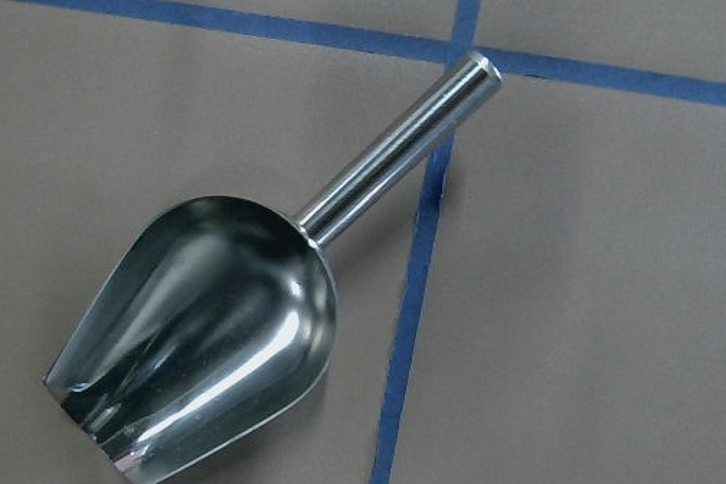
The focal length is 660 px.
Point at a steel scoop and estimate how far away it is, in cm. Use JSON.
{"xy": [199, 330], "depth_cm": 27.5}
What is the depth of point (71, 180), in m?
0.297
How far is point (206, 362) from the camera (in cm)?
27.8
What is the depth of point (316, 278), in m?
0.262
